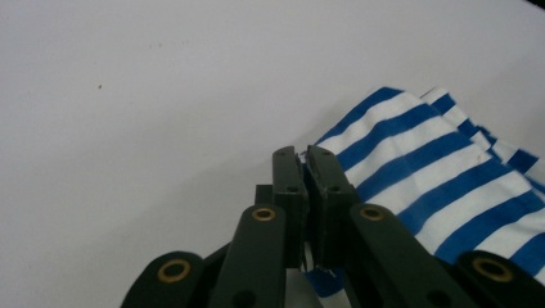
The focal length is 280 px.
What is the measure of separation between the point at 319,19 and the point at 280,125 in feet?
0.406

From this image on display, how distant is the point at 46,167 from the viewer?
0.122 m

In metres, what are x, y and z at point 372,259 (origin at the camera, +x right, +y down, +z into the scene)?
(0.022, 0.023, 0.060)

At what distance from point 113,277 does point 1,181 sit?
6.5cm

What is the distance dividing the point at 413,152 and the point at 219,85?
0.382ft

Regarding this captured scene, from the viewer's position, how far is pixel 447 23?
0.265m

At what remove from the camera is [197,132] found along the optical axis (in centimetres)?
14.5

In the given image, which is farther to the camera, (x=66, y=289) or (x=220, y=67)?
(x=220, y=67)

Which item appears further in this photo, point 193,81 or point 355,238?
point 193,81

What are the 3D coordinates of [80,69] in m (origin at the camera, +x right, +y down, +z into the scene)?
(-0.109, -0.048, 0.157)

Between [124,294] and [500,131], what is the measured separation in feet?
0.773

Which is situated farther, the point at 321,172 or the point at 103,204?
the point at 103,204

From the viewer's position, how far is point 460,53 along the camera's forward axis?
23.8 cm

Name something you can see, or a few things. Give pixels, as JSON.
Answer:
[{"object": "striped cloth", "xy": [436, 173]}]

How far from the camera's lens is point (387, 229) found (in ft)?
0.220

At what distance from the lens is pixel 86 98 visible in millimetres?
146

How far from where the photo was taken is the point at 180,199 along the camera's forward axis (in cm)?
12.4

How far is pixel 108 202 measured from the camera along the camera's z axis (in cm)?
11.8
